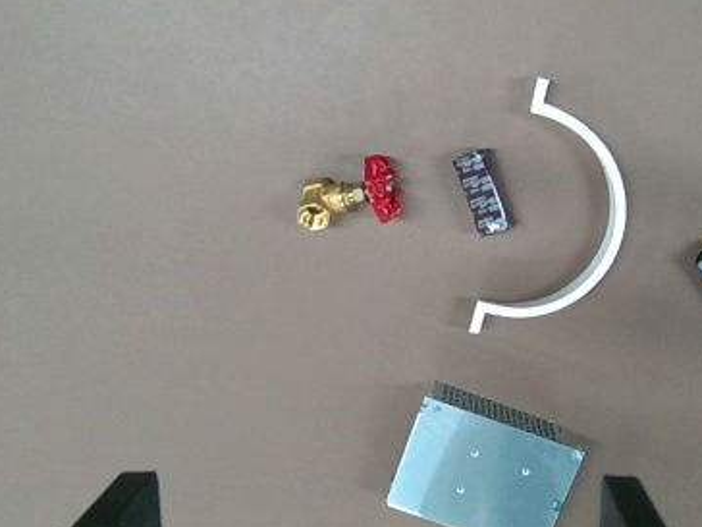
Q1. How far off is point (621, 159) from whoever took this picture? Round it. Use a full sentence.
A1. The z-distance from the camera to point (621, 159) is 55 centimetres.

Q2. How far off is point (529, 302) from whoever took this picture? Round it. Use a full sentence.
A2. The z-distance from the camera to point (529, 302) is 58 centimetres.

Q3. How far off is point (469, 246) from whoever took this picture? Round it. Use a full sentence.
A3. The z-distance from the camera to point (469, 246) is 58 centimetres.

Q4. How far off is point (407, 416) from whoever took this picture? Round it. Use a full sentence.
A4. The z-distance from the camera to point (407, 416) is 62 centimetres.

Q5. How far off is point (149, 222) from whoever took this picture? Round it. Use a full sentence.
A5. The z-distance from the camera to point (149, 222) is 62 centimetres.

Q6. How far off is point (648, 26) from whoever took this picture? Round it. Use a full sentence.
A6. The z-distance from the camera to point (648, 26) is 52 centimetres.

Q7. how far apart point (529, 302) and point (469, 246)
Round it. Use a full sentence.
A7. Measured point to point, point (529, 302) and point (469, 246) are 6 centimetres apart.

